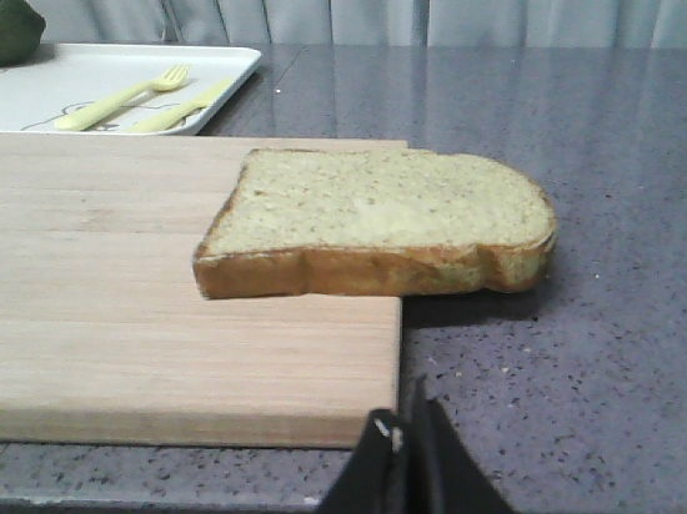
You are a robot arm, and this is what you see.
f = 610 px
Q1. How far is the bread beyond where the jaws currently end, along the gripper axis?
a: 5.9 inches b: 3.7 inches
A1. a

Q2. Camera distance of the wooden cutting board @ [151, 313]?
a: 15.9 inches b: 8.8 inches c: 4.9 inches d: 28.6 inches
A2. b

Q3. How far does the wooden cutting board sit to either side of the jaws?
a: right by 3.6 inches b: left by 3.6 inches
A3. b

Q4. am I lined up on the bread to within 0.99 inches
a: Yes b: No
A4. a

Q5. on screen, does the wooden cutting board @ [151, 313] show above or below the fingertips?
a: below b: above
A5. b

